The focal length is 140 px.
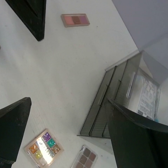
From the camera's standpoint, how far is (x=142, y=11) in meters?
0.578

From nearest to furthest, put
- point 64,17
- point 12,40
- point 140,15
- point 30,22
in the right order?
point 30,22, point 12,40, point 64,17, point 140,15

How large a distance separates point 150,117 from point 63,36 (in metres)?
0.345

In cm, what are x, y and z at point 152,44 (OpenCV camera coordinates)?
(28.4, -16.5, 59.3)

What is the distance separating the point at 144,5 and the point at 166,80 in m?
0.361

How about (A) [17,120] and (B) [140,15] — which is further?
(B) [140,15]

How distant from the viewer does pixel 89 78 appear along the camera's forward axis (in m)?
0.452

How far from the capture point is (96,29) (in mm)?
535

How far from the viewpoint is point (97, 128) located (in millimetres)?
334

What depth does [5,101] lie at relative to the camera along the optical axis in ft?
1.031

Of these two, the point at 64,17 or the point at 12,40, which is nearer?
the point at 12,40

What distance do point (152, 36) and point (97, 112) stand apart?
41.8cm

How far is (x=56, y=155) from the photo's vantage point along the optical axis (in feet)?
1.093

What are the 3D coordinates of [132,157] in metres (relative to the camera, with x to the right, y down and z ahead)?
(0.029, 0.044, 0.083)

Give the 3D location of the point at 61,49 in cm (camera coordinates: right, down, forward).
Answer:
(-7.3, -10.9, 43.2)

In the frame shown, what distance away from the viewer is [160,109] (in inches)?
13.16

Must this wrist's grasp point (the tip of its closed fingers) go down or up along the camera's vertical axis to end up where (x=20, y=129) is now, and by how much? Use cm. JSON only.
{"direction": "down", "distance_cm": 2.1}

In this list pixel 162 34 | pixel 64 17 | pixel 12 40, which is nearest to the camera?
pixel 12 40

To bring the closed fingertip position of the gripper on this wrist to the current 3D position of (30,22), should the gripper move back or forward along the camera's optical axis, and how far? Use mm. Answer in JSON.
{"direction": "forward", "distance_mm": 52}

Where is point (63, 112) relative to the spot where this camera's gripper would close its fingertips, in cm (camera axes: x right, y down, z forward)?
(-4.0, 5.9, 22.8)

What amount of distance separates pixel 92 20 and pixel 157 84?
1.124ft

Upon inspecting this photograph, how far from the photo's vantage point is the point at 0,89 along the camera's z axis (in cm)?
31.6

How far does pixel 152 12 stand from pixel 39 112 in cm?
55.4

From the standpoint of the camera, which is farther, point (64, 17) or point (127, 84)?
point (64, 17)

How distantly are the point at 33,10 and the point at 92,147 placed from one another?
35.9cm

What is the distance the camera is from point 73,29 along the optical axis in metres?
0.482

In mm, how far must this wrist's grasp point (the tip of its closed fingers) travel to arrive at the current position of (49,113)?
229
